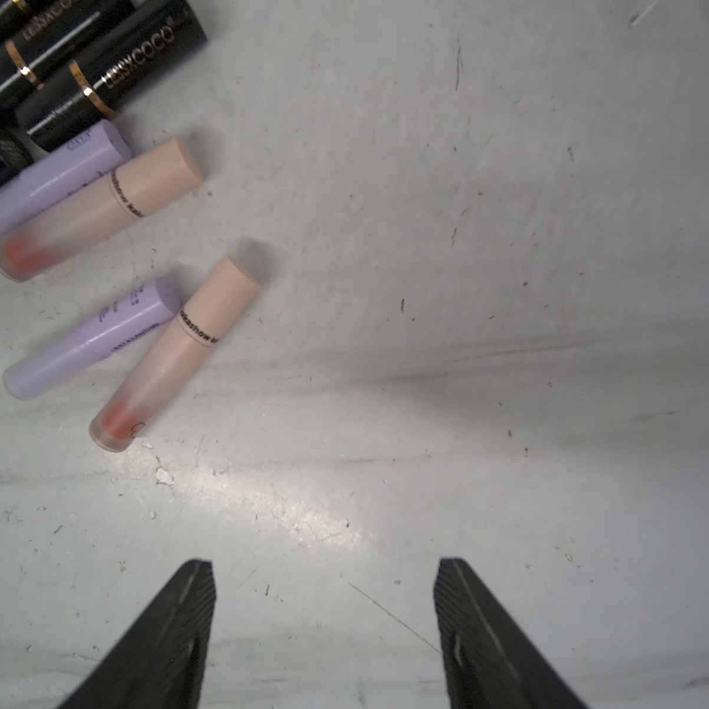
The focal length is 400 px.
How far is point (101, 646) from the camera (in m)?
0.197
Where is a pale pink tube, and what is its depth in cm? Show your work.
Location: (211, 311)
Edge pixels: (103, 447), (244, 270)
Apparent span = √((244 − 103)² + (447 − 270)²) = 226 px
Physical span ≈ 9.4 cm
Distance from the camera = focal length × physical span / apparent span = 400 × 9.4 / 226 = 16.6 cm
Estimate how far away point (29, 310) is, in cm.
18.5
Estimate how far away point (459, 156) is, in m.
0.158
